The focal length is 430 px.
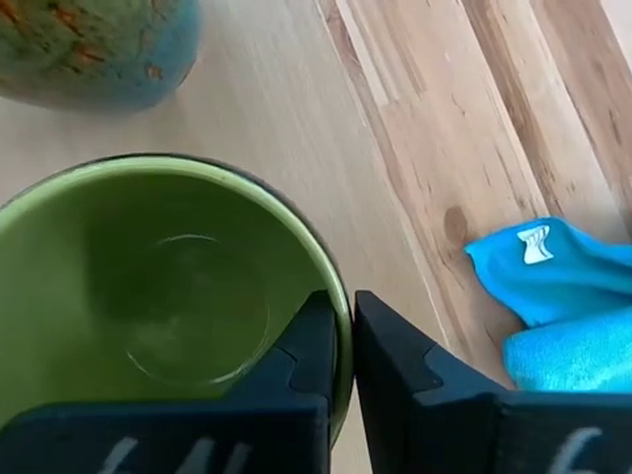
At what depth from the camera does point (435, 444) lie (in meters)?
0.05

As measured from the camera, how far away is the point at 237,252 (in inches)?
5.47

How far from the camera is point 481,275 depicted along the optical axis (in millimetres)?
319

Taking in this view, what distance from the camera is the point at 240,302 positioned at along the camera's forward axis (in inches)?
5.67

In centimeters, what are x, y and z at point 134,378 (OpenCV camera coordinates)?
(-6.0, 4.7, 13.8)

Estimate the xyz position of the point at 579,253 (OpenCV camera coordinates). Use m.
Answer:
(0.187, 0.012, 0.305)

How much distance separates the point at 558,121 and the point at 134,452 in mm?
361

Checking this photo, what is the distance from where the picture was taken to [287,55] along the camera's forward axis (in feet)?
1.16

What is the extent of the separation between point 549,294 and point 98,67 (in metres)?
0.31

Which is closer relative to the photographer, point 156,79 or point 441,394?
point 441,394

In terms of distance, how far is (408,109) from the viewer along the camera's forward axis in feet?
1.11

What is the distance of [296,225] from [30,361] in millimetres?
83

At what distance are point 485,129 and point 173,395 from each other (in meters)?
0.29

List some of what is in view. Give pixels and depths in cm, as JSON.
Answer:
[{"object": "green-lined dark mug", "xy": [132, 312], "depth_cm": 13.8}]

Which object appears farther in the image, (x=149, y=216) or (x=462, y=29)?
(x=462, y=29)

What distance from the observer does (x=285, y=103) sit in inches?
13.92

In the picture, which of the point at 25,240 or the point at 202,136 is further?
the point at 202,136

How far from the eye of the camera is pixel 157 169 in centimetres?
8.9
